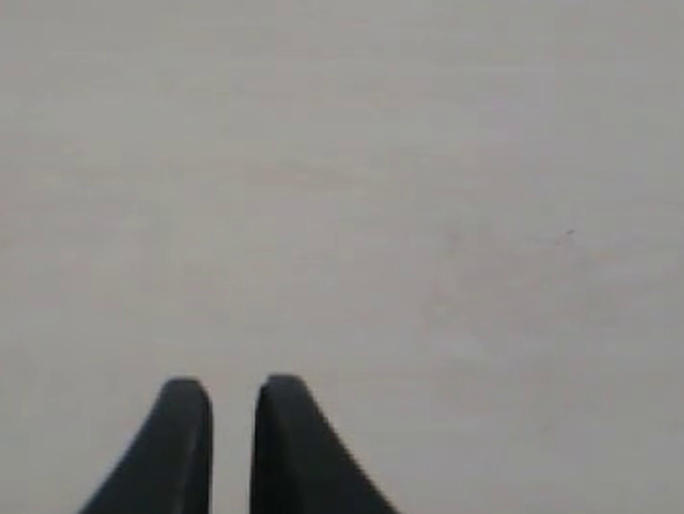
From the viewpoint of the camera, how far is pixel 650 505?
0.343 meters

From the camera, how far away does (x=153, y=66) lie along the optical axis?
557mm

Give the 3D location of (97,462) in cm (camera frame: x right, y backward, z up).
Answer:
(-8.4, -32.6, -7.1)

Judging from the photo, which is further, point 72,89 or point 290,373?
point 72,89

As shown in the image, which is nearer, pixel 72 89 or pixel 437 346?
pixel 437 346

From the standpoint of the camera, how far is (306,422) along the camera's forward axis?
0.344 feet

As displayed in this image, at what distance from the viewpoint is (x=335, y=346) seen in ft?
1.262

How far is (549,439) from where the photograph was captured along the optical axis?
360 mm

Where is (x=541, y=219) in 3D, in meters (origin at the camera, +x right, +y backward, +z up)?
(0.095, -0.470, 0.019)

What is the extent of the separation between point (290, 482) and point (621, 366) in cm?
32.4

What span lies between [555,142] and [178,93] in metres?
0.210

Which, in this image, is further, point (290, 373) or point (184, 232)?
point (184, 232)

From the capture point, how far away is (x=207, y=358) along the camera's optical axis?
37.1cm

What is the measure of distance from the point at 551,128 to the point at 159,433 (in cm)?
46.9

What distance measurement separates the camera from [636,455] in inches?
14.13

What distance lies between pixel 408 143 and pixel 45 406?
0.250 meters

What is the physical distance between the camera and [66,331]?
37.4cm

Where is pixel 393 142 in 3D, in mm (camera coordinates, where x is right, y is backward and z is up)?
(27, -513, 62)

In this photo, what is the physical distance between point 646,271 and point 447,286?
9.3cm

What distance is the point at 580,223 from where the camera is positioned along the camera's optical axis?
470mm

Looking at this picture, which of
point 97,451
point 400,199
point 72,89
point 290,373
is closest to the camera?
point 97,451

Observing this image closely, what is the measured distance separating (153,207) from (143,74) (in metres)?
0.136

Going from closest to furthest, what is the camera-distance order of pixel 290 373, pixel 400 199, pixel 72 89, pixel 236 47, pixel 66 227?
pixel 290 373
pixel 66 227
pixel 400 199
pixel 72 89
pixel 236 47
